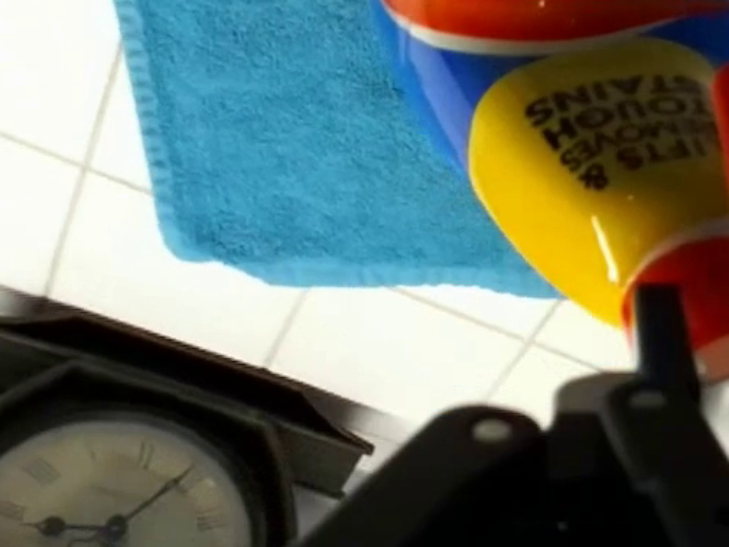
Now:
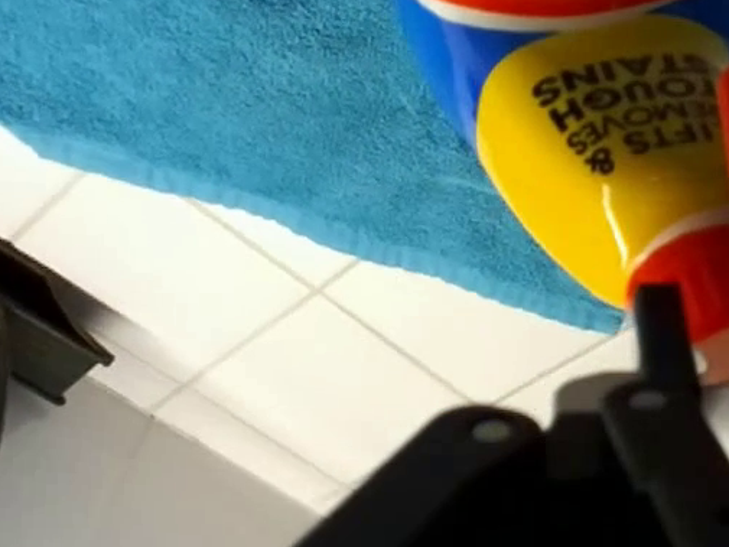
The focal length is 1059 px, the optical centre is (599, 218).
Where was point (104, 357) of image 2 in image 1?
[366, 448]
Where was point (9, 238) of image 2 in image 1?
[263, 365]
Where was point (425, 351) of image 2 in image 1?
hidden
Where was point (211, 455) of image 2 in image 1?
hidden
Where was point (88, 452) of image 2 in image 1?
hidden
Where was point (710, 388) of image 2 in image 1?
moved
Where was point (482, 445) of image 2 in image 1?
on the gripper
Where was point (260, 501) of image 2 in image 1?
out of view
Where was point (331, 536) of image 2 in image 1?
on the gripper
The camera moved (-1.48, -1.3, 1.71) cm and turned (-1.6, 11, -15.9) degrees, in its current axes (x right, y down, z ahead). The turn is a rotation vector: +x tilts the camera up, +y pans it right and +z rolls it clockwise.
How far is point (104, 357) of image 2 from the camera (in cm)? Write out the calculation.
Match in image 1: (366, 448)
Lens distortion: small
Corrected for the turn = (366, 448) rotated by (1.6, -11, 15.9) degrees = (90, 326)
Parallax in y = 326 − 357 = -31 px
Pixels from centre = 326 − 218 = 108 px
Depth = (focal length × move down − pixels from centre × move ahead) / parallax = (1059 × (-1.3) − 108 × 1.71) / (-31) = (-1376.7 − 184.68) / (-31) = -1561.38 / (-31) = 50.4 cm
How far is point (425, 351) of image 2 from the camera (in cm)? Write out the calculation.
Match in image 1: hidden, so can't triangulate
Depth ≈ 52.7 cm
